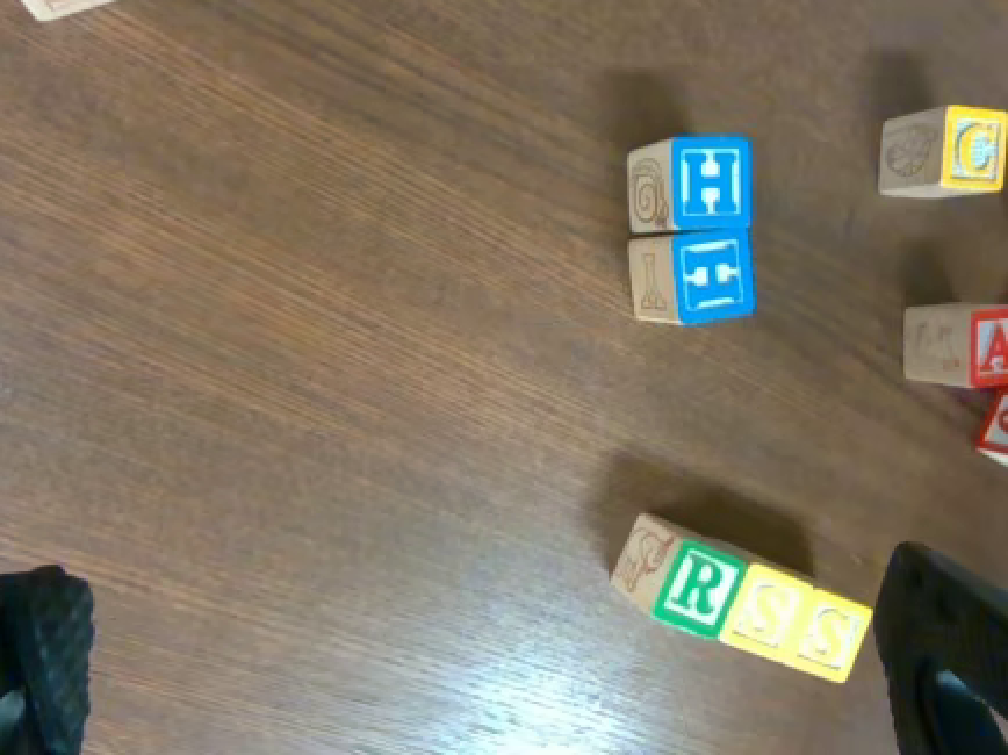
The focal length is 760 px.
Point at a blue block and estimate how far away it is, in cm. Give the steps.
Pixel: (709, 254)
Edge pixels: (709, 233), (718, 319)
Span in pixels = √((718 − 709)² + (319 − 233)²) = 86 px
Actual span ≈ 2.9 cm
Depth = focal length × actual span / span in pixels = 760 × 2.9 / 86 = 25.6 cm
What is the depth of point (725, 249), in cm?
25.7
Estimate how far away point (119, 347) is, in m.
0.238
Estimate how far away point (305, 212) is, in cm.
25.0
